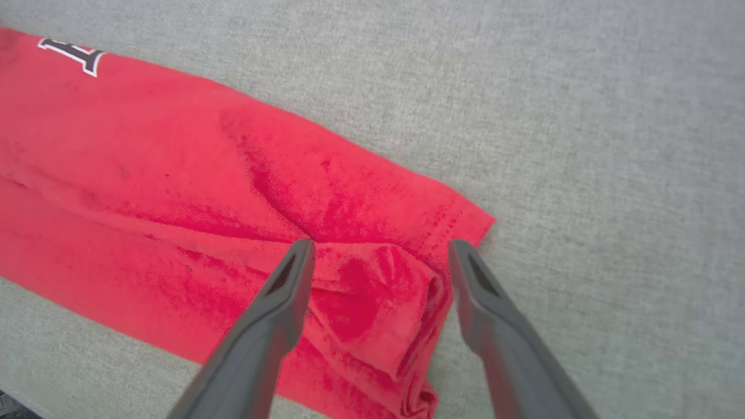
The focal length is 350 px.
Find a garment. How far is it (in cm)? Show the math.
Position in the image: (136, 195)
Opposite edges: (125, 333), (228, 88)
Size in the image = sqrt((228 - 125)^2 + (333 - 88)^2) = 266 px
True size: about 13.3 cm
Distance from the camera = focal length * true size / size in the image = 350 * 13.3 / 266 = 17.5 cm
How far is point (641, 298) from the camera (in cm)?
13.2
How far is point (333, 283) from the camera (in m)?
0.141
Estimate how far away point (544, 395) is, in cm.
6.3
